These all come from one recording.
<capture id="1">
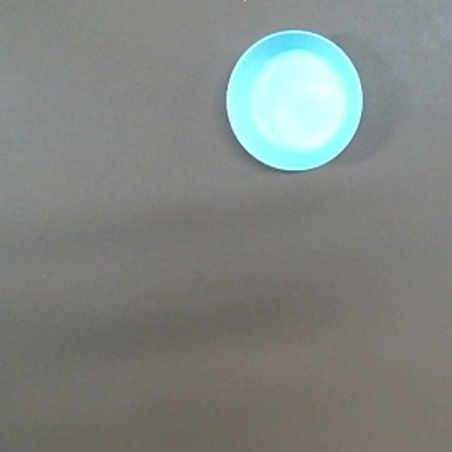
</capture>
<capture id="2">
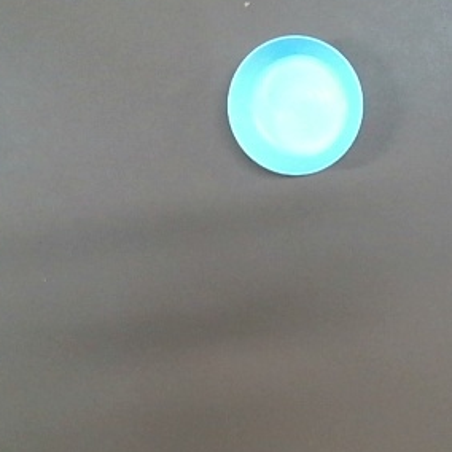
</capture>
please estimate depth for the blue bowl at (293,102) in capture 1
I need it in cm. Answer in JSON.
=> {"value_cm": 57.2}
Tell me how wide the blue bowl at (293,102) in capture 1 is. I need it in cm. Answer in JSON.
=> {"value_cm": 12.1}
